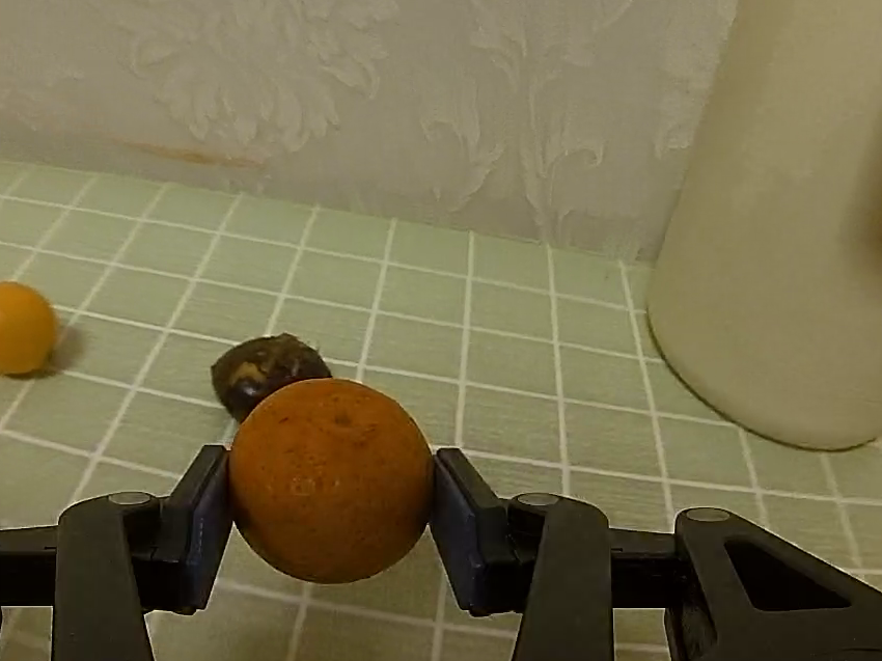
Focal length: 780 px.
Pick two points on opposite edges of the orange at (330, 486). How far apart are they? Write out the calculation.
Real size ~ 3.6 cm
Endpoints: (330, 379), (330, 584)
Apparent size = 584 - 379 = 205 px
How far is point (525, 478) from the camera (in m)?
0.247
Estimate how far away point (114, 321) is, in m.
0.296
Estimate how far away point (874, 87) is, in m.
0.191
